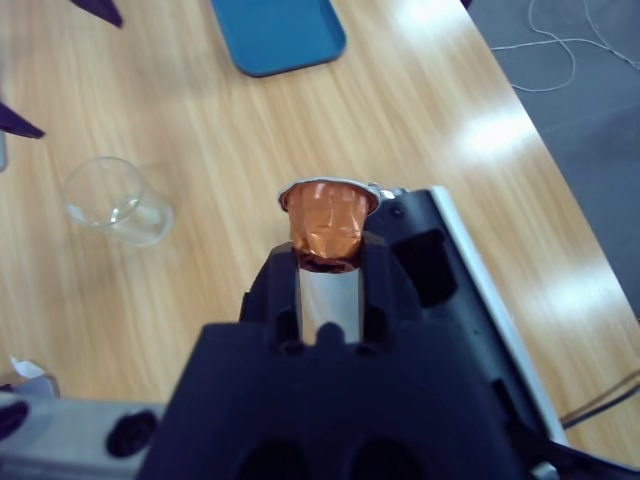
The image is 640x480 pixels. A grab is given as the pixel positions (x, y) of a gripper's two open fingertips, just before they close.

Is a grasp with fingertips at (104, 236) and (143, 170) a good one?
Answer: Yes

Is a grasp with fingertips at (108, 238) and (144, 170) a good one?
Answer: Yes

